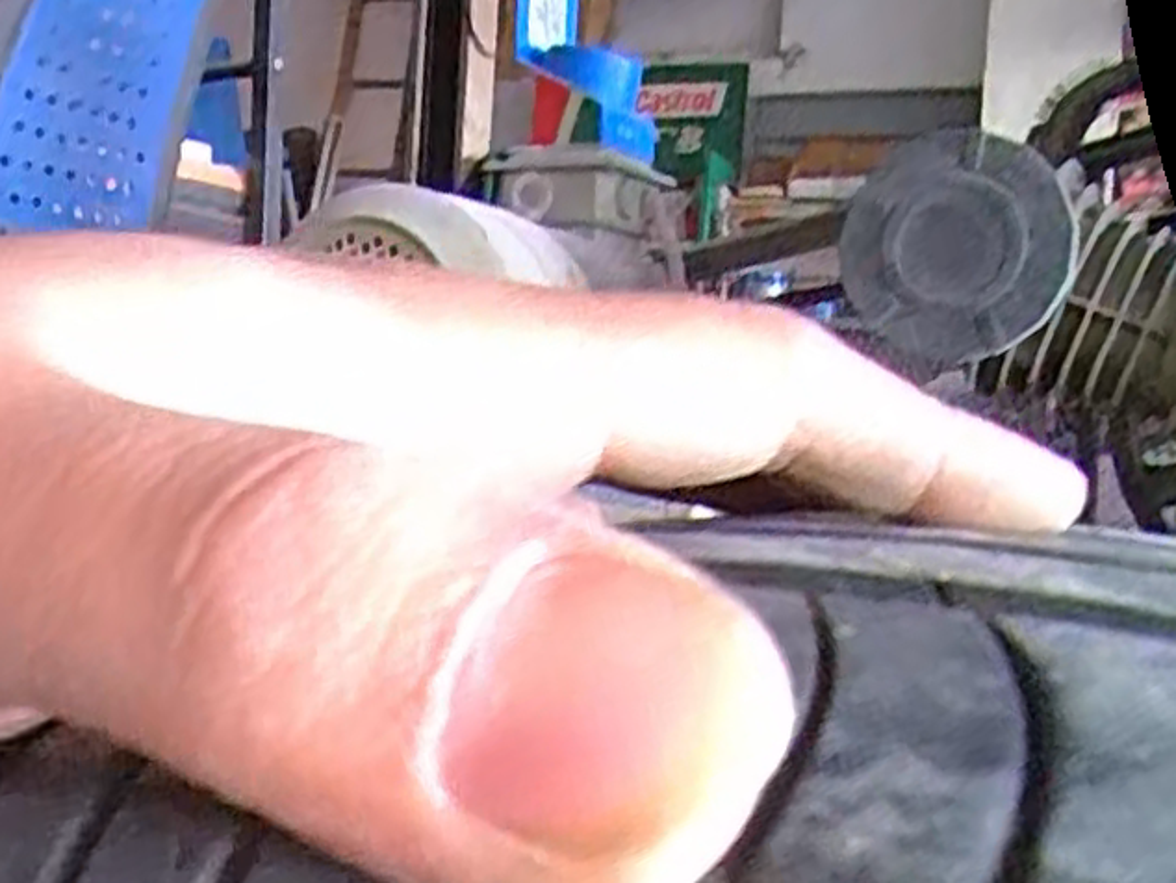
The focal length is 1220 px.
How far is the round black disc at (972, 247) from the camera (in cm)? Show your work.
Edge pixels: (837, 249), (1078, 249)
Real span ≈ 13.4 cm
Span in the image = 1078 - 837 = 241 px
Distance = focal length × real span / span in the image = 1220 × 13.4 / 241 = 67.8 cm
